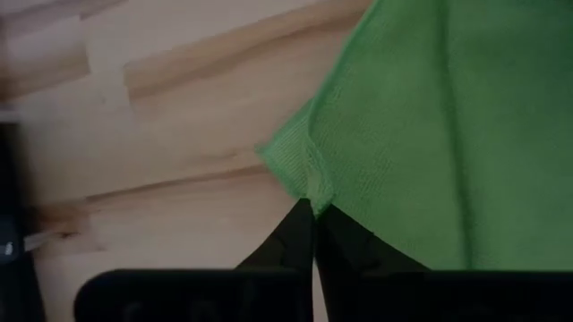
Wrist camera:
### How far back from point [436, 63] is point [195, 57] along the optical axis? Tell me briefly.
4.3 cm, approximately.

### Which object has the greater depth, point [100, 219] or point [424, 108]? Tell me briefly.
Point [100, 219], by depth.

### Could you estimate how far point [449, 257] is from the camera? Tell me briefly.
Around 16.3 cm.

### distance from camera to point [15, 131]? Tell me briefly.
Looks like 24.4 cm.

